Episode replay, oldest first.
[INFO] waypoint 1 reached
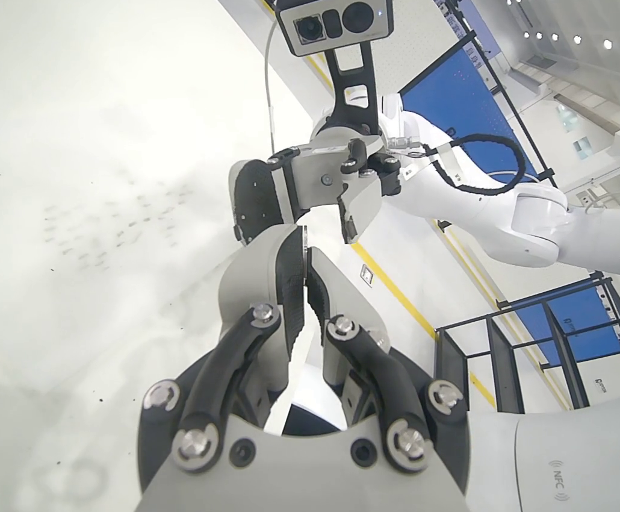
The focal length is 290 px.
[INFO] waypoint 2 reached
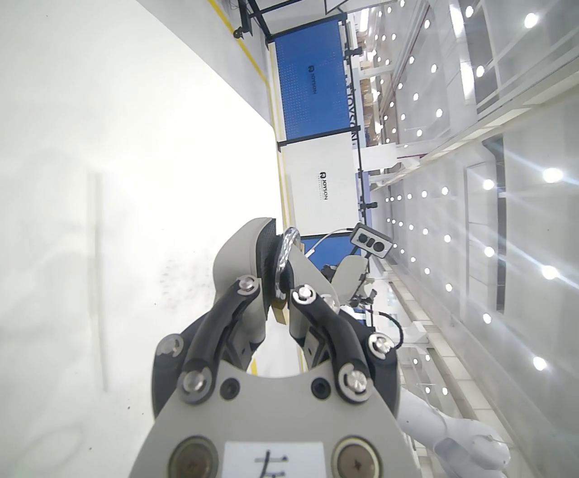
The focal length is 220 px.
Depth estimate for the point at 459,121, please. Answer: approx. 13.4 ft
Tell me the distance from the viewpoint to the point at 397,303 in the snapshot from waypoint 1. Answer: approx. 6.8 ft
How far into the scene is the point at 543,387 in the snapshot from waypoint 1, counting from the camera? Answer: approx. 13.8 ft
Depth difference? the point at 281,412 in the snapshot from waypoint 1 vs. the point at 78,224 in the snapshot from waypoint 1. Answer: approx. 0.3 ft
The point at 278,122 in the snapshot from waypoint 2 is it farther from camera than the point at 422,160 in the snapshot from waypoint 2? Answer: nope
